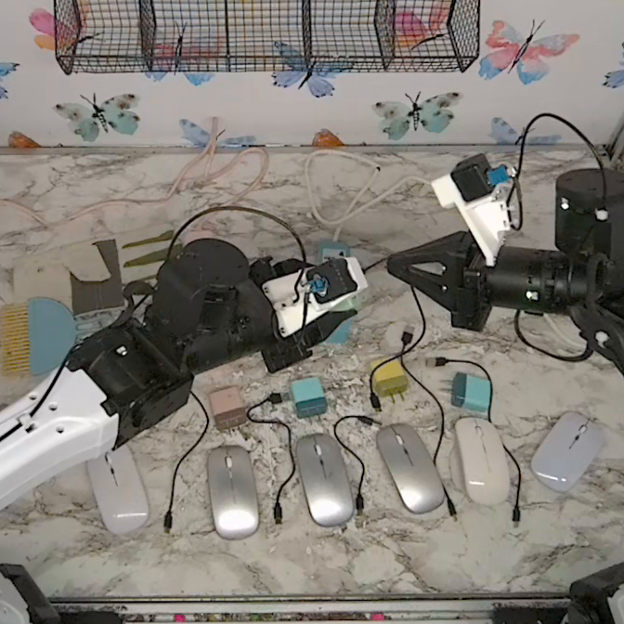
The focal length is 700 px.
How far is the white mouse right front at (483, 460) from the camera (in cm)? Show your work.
Actual size ≈ 10.8 cm
Edges: (483, 415), (483, 504)
Size in pixels = 504 − 415 = 89 px
Depth = focal length × actual size / size in pixels = 700 × 10.8 / 89 = 84.9 cm
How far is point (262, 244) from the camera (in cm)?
111.1
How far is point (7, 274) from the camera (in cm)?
106.9
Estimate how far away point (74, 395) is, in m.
0.523
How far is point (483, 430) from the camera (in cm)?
89.2
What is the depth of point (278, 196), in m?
1.175
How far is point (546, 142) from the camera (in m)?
1.276
